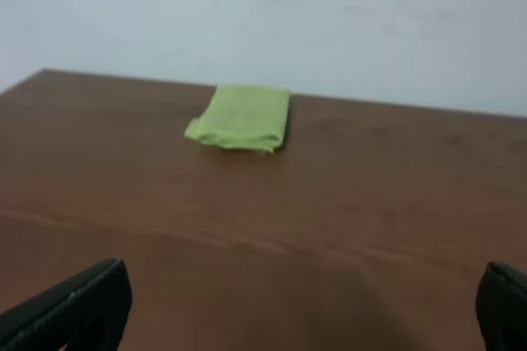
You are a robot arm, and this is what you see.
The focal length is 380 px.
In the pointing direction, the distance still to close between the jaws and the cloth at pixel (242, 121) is 42cm.
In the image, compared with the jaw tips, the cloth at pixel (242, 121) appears higher.
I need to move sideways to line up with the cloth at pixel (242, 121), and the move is 8cm to the left.
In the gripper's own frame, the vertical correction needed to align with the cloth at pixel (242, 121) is 13cm down.
